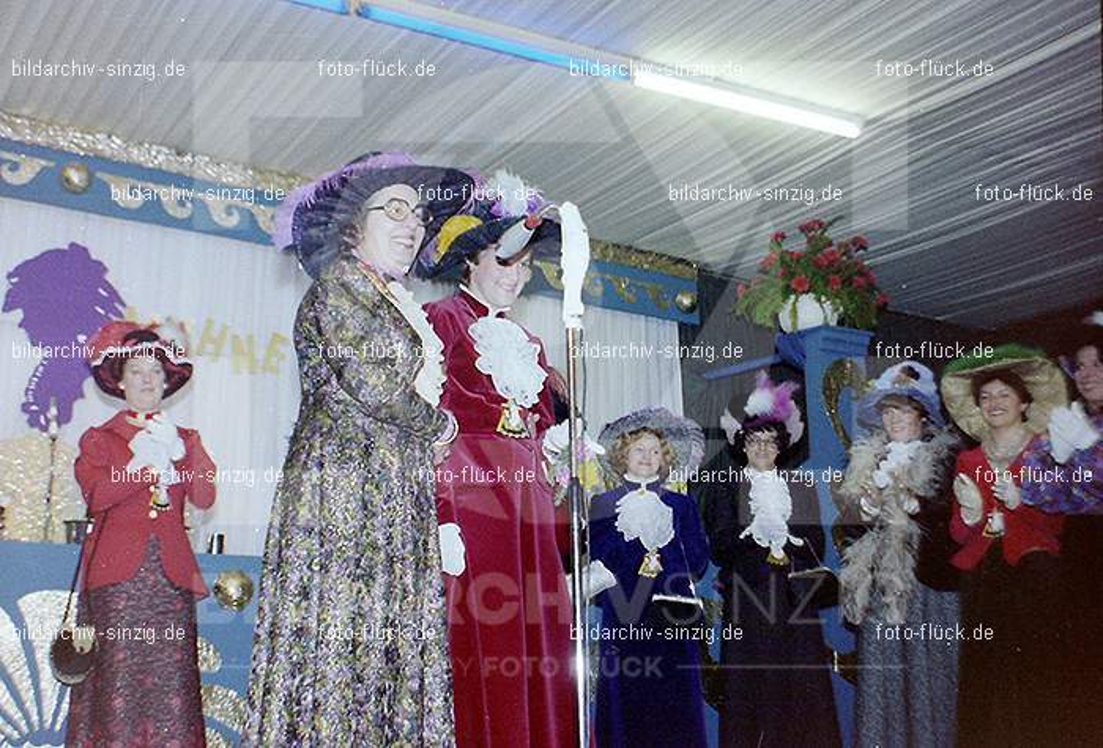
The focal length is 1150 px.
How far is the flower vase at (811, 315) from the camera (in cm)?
503.1
